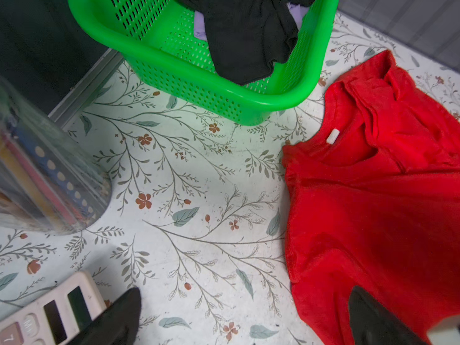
fingers to the pink calculator located at x=13, y=331 forward along the tool axis (cm): 4.5
the pink calculator located at x=13, y=331 left-right relation to gripper: left
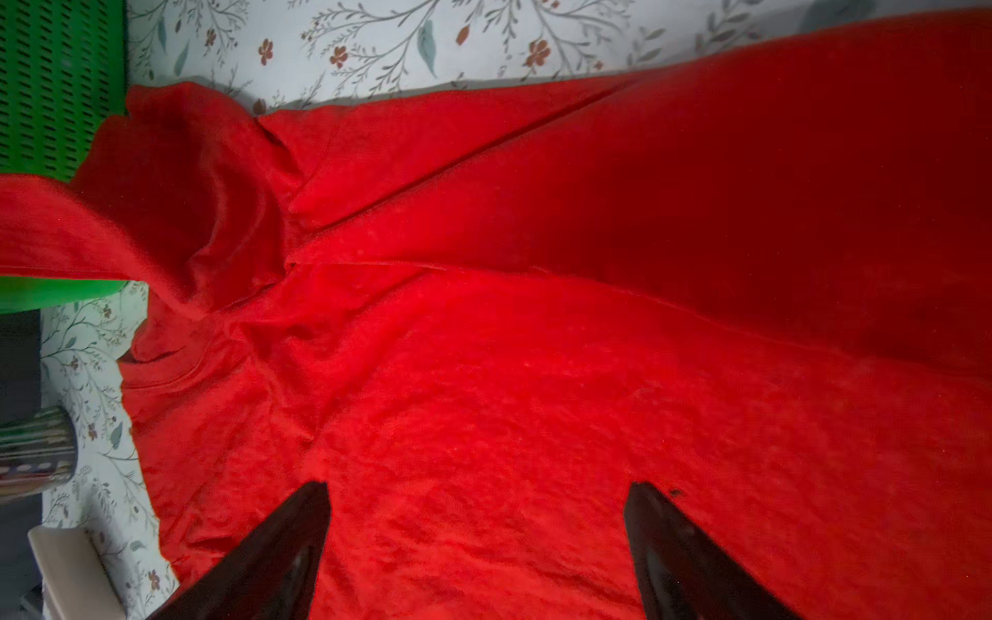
fingers to the wrinkled red t-shirt located at x=537, y=376 forward along the tool axis (cm): 8.5
the wrinkled red t-shirt located at x=537, y=376 left-right relation to gripper: right
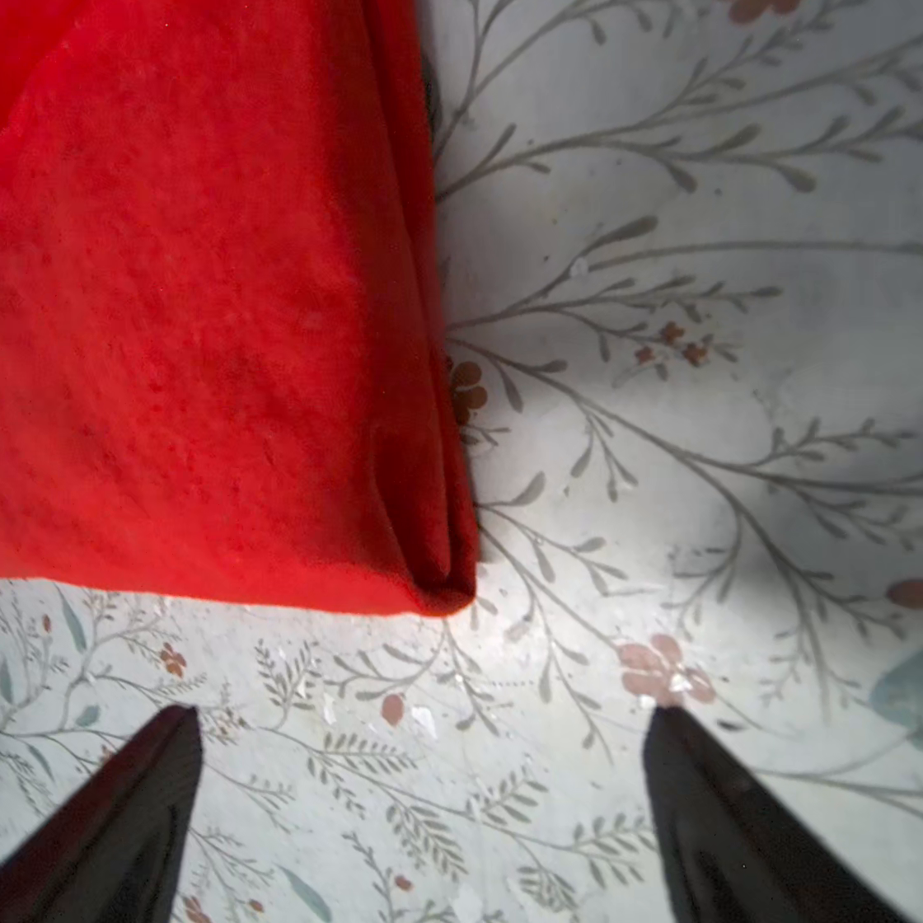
fingers to the red t-shirt located at x=159, y=323 forward along the tool axis (cm): 7.5
the red t-shirt located at x=159, y=323 left-right relation to gripper: left
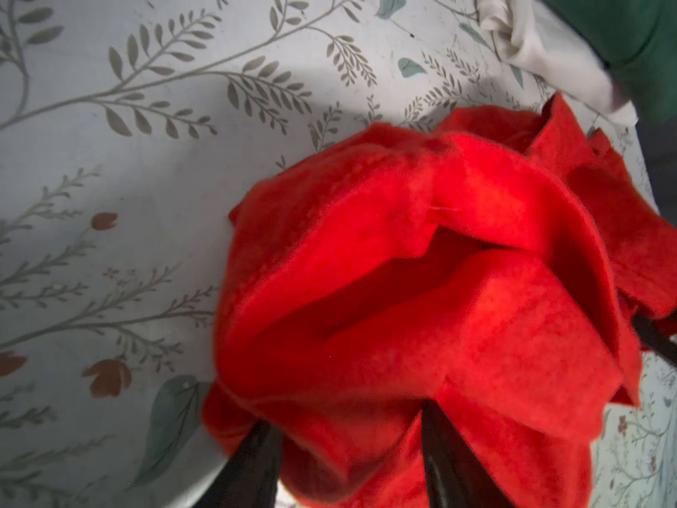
fingers to the soft white t-shirt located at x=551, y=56 forward along the tool axis (cm): 19.2
the soft white t-shirt left-right relation to gripper: right
